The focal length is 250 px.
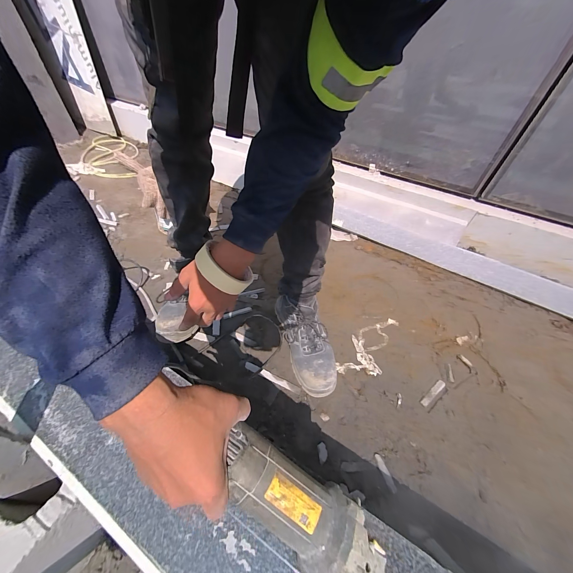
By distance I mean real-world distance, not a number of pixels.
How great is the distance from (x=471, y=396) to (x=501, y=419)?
0.240 ft

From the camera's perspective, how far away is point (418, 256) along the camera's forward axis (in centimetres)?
98.4

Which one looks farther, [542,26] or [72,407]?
[542,26]

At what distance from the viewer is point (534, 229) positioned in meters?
0.91

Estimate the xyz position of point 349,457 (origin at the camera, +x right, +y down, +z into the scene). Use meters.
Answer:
(0.137, 0.372, 0.538)

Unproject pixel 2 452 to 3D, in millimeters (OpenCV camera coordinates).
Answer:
(-359, 210, 312)

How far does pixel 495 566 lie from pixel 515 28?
1.27 m

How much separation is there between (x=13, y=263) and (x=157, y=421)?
0.453ft

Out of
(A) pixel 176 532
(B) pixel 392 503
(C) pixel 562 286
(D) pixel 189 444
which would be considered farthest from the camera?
(C) pixel 562 286

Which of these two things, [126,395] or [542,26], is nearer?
[126,395]

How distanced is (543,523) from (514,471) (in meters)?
0.08

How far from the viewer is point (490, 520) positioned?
1.593 ft

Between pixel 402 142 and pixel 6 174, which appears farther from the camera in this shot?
pixel 402 142

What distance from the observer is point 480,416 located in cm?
60.6

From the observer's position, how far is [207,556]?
28.3 cm

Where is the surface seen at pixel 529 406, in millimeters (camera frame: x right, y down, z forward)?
(619, 304, 627)

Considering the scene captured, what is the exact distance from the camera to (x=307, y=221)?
47.5cm

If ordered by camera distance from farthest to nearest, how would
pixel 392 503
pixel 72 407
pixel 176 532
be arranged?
pixel 392 503, pixel 72 407, pixel 176 532

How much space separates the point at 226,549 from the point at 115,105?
2075 millimetres

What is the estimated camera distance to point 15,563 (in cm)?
28.3

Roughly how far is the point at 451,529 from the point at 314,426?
1.011ft

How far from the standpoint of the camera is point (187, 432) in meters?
0.20

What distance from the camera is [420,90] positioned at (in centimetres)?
86.5
